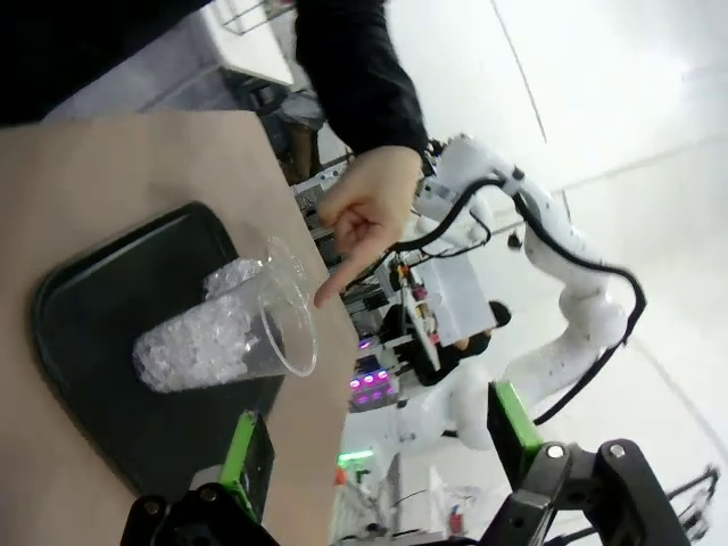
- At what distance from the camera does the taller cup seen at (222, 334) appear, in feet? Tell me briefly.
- Somewhere near 0.9ft.
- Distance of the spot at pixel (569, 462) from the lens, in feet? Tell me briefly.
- Looks like 0.3ft.
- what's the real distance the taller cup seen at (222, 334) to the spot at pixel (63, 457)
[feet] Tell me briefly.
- ~0.5ft
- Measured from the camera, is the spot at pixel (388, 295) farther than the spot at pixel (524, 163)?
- No.
